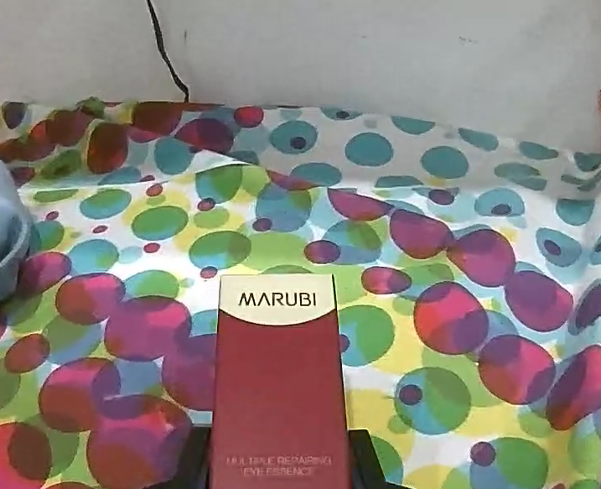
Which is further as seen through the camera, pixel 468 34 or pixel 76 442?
pixel 468 34

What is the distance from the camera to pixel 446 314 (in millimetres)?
174

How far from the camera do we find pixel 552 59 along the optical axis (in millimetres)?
250

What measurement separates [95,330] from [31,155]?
6.14 inches

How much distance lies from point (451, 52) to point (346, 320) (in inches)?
6.65

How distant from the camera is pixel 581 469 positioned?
0.111 meters

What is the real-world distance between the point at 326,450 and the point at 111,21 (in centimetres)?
25.8

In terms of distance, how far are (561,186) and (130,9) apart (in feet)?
0.806

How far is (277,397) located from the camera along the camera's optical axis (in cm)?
10.5

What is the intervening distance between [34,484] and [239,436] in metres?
0.077

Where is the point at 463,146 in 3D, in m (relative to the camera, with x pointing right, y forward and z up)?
(0.086, 0.263, 0.054)

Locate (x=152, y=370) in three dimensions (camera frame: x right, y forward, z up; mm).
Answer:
(-48, 158, -40)

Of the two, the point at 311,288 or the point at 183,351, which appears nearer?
the point at 311,288

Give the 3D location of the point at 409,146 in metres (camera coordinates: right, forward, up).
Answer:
(0.057, 0.262, 0.052)

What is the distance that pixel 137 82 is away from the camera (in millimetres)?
283

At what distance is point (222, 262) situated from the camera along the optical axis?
0.198 m

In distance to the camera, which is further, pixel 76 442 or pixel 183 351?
pixel 183 351

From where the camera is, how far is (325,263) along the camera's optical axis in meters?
0.197

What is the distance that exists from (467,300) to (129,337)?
0.120m

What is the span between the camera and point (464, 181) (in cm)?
24.3

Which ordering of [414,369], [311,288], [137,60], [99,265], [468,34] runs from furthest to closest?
1. [137,60]
2. [468,34]
3. [99,265]
4. [414,369]
5. [311,288]

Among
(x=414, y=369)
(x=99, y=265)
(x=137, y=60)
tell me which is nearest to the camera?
(x=414, y=369)

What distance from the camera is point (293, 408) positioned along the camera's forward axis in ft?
0.338
